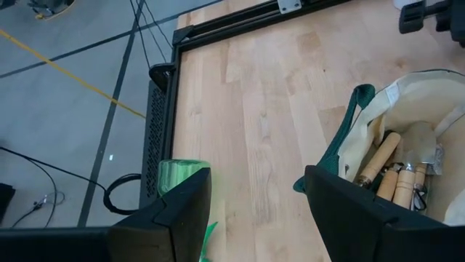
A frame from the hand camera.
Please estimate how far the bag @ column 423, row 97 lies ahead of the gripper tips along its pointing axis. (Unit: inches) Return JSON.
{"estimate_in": 7.2}
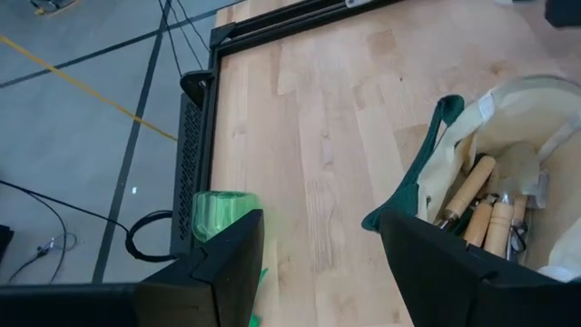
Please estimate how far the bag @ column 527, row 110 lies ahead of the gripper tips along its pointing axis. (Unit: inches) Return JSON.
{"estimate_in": 7.3}
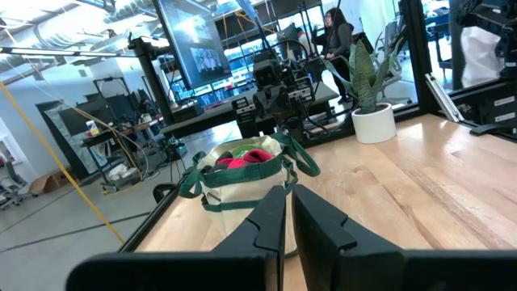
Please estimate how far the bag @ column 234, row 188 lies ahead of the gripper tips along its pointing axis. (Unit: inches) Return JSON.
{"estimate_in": 7.4}
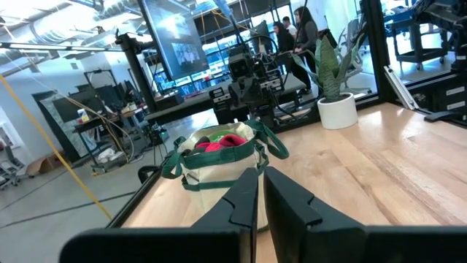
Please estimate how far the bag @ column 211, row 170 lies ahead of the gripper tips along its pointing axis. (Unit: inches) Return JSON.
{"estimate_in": 7.3}
